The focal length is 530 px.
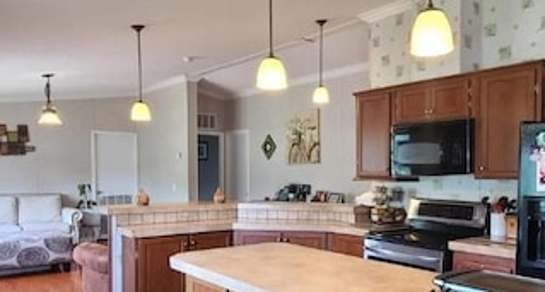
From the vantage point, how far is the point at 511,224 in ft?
10.4

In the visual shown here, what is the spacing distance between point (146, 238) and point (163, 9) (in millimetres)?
1719

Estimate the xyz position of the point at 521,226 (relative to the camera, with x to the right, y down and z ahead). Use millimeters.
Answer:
(1325, 423, 2628)

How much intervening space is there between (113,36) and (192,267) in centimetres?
302

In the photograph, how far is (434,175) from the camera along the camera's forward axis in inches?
144

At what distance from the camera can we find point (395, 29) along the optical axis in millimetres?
4297

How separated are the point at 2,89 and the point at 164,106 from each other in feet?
6.95

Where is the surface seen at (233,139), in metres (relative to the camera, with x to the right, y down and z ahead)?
(-0.62, -0.09, 9.09)

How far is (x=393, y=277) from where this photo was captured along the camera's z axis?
2087 mm

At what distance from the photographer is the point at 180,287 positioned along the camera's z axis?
171 inches

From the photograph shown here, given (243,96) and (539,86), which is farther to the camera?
(243,96)

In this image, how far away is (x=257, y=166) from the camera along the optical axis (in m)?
8.44

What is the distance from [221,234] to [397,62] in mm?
2048

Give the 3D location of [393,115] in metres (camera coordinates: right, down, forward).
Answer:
(0.96, -0.24, 4.08)

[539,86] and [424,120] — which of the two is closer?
[539,86]

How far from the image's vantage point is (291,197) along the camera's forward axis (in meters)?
7.18

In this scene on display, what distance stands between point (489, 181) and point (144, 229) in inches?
103

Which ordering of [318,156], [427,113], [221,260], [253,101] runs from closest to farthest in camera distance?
1. [221,260]
2. [427,113]
3. [318,156]
4. [253,101]

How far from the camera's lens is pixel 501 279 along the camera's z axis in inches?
68.2

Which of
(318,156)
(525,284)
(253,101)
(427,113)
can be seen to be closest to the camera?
(525,284)

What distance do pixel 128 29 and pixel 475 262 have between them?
11.1 ft

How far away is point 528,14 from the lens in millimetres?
3432

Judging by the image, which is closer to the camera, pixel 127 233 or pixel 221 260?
pixel 221 260
